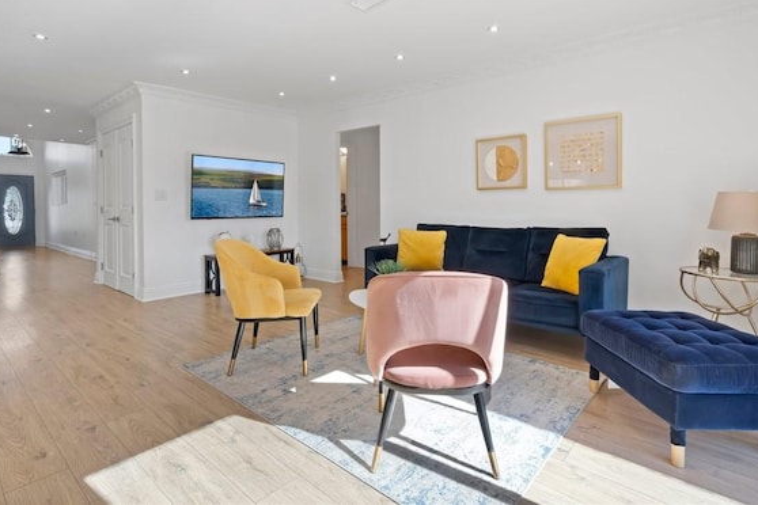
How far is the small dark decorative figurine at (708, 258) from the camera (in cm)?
291.6
